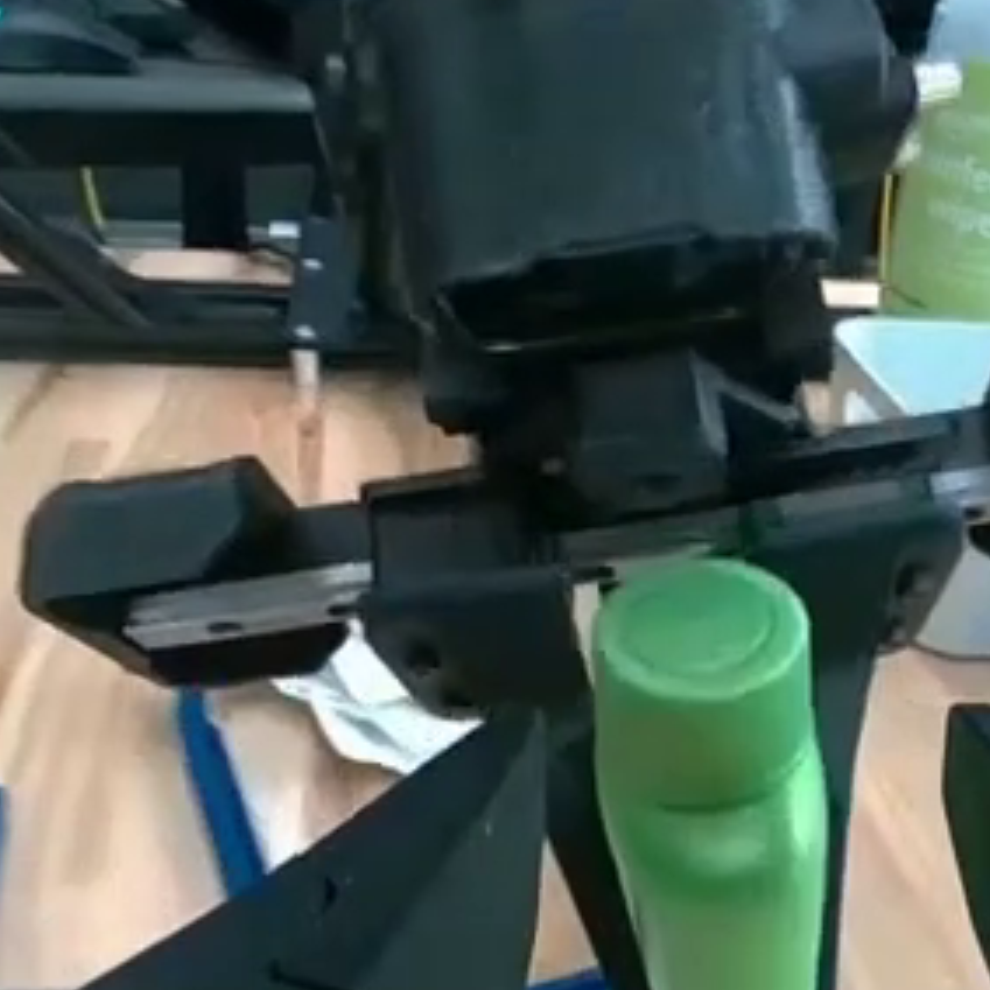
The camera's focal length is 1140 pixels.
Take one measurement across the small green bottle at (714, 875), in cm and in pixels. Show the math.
Actual size ≈ 2.1 cm
Edge pixels: (623, 885), (825, 863)
Apparent size = √((825 - 623)² + (885 - 863)²) = 203 px
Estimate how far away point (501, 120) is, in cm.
11.6
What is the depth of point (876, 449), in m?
0.17
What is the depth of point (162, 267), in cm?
65.6
